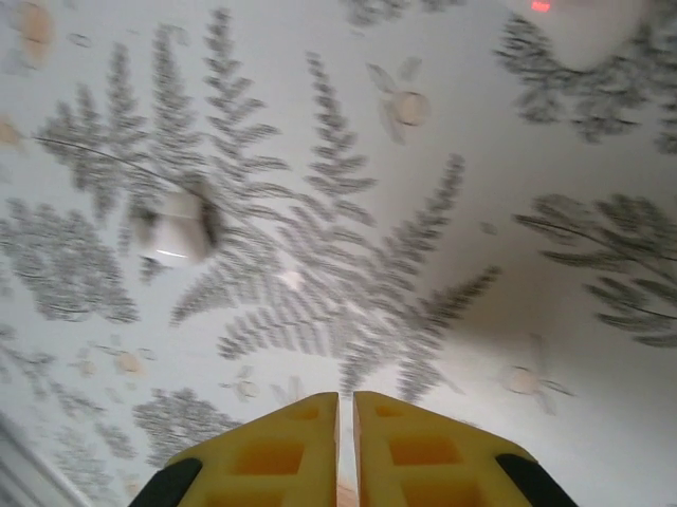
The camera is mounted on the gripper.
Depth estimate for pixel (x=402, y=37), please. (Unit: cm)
9.3cm, roughly.

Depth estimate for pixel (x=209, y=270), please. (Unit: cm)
13.4cm, roughly.

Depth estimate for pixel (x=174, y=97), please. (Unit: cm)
12.0cm, roughly.

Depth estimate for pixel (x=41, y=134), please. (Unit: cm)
14.5cm, roughly.

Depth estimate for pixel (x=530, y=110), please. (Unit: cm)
8.7cm, roughly.

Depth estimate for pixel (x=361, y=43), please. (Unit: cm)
9.6cm, roughly.

